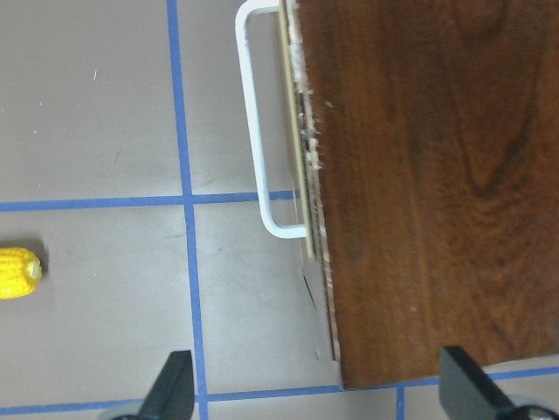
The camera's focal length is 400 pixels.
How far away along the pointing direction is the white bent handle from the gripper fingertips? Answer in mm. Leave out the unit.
137
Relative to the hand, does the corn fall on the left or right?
left
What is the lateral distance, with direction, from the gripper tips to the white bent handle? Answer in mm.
left by 4
